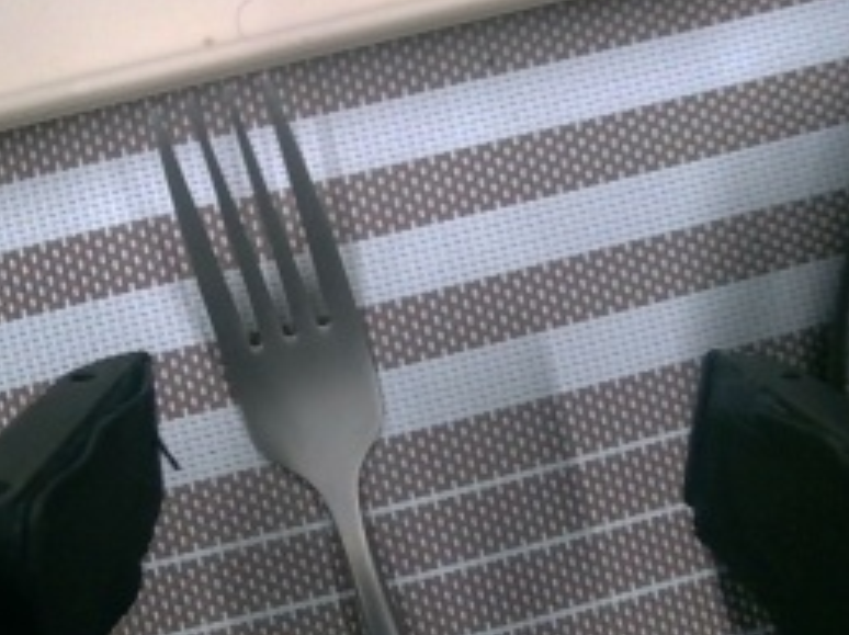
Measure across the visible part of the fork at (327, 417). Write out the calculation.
Real span ≈ 2.3 cm
Opposite edges: (256, 440), (381, 401)
Apparent span = √((381 − 256)² + (440 − 401)²) = 131 px
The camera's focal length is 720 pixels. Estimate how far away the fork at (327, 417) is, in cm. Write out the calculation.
Depth = focal length × real span / apparent span = 720 × 2.3 / 131 = 12.6 cm
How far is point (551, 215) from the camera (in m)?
0.126
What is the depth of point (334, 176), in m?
0.124
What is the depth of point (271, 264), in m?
0.124
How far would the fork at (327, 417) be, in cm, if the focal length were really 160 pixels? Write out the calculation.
Depth = focal length × real span / apparent span = 160 × 2.3 / 131 = 2.8 cm
